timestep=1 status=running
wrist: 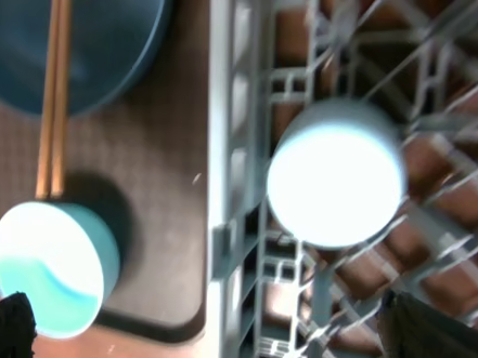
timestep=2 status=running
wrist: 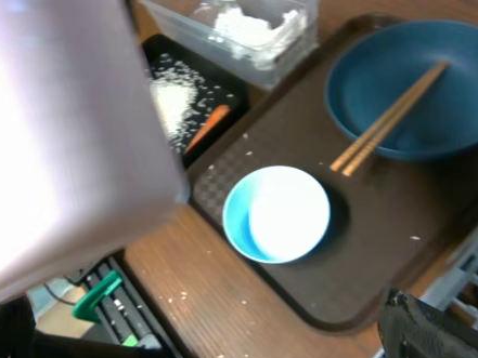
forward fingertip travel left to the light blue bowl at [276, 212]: 0.33m.
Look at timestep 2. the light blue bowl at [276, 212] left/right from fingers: Right 0.10m.
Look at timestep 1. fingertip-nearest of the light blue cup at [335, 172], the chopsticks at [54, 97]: The light blue cup.
